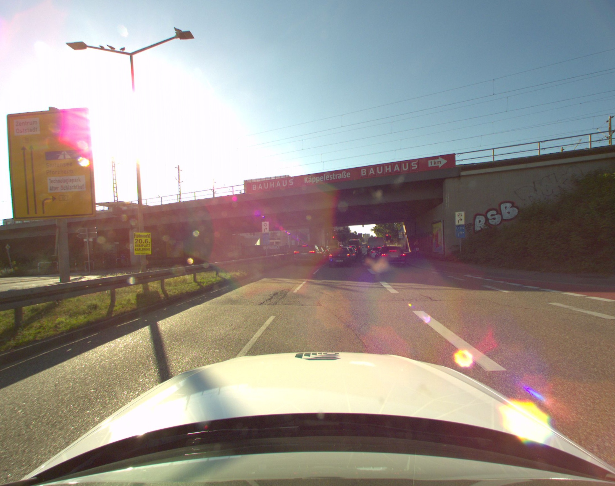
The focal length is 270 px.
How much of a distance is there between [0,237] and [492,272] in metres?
71.4

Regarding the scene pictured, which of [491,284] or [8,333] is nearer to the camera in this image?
[8,333]

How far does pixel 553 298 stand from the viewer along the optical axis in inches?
264

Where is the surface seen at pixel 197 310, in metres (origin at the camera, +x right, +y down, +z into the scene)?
(-2.67, 1.64, 6.56)

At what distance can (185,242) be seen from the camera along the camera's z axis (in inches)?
1696

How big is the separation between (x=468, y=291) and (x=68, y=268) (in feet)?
123

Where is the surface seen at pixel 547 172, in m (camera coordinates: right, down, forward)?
(15.93, -4.60, 17.54)

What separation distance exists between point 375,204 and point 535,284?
53.4ft

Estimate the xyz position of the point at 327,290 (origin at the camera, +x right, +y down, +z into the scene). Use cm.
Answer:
(69, 163, 920)

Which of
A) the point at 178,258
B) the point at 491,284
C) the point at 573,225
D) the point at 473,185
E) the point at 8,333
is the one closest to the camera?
the point at 8,333

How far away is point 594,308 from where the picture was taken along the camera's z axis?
221 inches

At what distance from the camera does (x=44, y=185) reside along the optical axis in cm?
790

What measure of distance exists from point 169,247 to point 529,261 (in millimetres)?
40893

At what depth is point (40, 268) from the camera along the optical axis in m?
29.4

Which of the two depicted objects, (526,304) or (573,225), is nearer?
(526,304)

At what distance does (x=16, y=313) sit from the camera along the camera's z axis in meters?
5.88

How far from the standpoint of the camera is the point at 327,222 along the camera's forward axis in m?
41.3

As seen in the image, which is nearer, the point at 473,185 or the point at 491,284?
the point at 491,284

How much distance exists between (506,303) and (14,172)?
13.9 meters

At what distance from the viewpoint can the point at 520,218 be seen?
1599cm

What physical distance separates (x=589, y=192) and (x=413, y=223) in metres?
21.7

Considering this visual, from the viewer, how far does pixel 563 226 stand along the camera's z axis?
12.4 metres

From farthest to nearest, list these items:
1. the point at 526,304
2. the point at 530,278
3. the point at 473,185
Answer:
the point at 473,185 → the point at 530,278 → the point at 526,304
